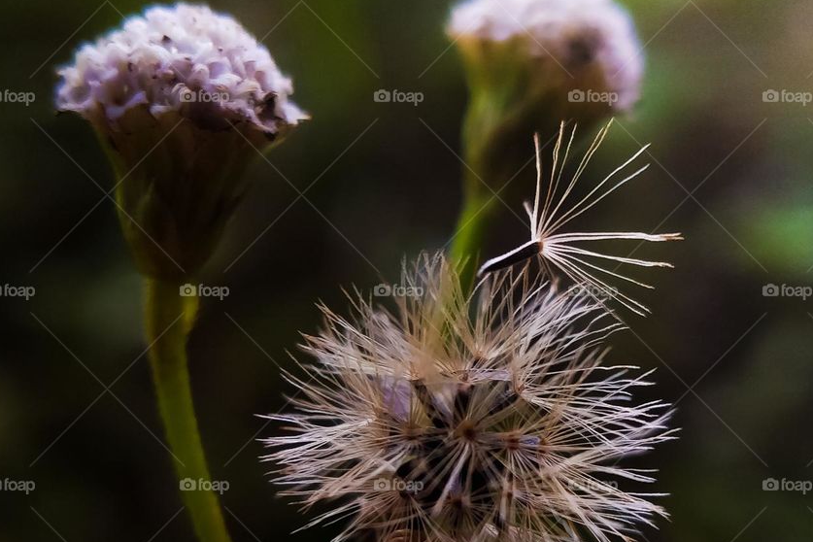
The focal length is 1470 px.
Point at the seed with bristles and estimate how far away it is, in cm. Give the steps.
Position in the image: (471, 446)
Endpoints: (295, 375), (654, 517)
Apparent size = sqrt((654 - 295)^2 + (517 - 375)^2) = 386 px
Real size ≈ 1.3 cm
Depth = focal length * real size / apparent size = 1470 * 1.3 / 386 = 5.0 cm
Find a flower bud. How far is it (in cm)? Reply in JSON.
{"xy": [179, 125], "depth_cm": 4.9}
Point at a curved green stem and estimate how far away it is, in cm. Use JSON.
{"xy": [212, 521], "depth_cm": 5.3}
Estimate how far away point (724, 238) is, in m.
0.069
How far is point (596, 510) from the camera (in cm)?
5.2
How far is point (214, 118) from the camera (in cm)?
4.9
